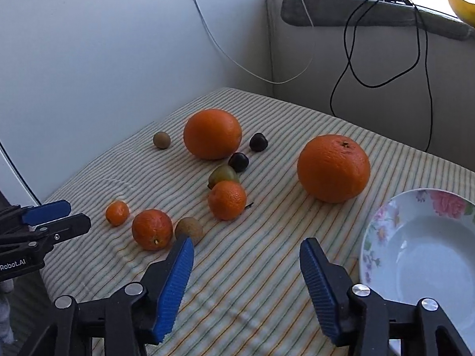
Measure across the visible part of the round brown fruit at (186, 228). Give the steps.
Actual size: about 2.6 cm
Edges: (176, 225), (203, 234)
Apparent size = sqrt((203 - 176)^2 + (234 - 225)^2) = 28 px
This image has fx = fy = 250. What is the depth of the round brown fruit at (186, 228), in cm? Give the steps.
Depth = focal length * actual size / apparent size = 250 * 2.6 / 28 = 23.2 cm
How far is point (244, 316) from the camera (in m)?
0.17
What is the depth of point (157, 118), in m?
0.43
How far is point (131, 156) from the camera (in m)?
0.35
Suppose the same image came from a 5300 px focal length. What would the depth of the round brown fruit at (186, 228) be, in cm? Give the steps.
Depth = focal length * actual size / apparent size = 5300 * 2.6 / 28 = 492.1 cm
